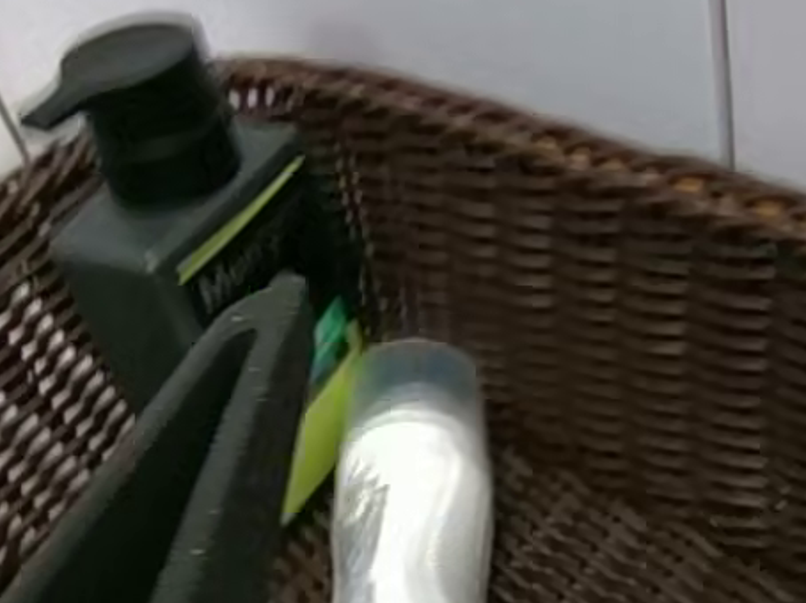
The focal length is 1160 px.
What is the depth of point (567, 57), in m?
0.279
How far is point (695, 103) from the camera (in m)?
0.261
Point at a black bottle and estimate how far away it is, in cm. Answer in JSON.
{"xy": [205, 220], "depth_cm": 27.8}
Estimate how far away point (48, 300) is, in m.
0.338
